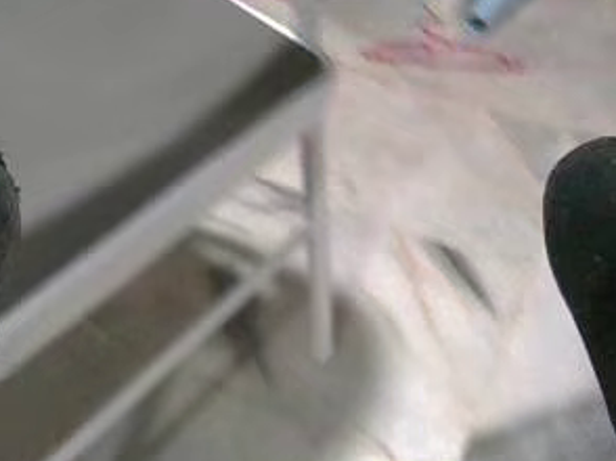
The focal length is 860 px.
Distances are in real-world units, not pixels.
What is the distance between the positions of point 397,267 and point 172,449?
354 millimetres

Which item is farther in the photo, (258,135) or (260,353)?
(260,353)

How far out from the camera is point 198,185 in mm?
547

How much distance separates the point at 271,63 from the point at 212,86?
56 mm

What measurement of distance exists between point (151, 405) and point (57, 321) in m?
0.418

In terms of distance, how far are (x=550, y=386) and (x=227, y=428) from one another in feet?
1.177

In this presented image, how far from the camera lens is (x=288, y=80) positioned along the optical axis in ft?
2.042

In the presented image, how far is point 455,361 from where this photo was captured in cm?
98.1

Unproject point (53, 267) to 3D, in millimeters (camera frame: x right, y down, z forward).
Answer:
(-146, 21, 483)

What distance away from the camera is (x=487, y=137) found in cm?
125.3

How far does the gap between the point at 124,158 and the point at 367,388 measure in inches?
19.28

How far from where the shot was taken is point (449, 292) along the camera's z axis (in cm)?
104.3

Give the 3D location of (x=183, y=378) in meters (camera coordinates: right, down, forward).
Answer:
(-0.133, 0.155, 0.915)

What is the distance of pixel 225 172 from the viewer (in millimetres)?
565

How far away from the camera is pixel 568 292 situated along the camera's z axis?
4.01 inches

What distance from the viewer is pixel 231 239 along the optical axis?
3.421 feet

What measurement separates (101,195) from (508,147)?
842 mm

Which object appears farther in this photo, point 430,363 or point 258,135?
point 430,363

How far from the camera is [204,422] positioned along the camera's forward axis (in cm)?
89.0

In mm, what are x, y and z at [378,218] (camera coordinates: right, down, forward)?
(88, -16, 1108)
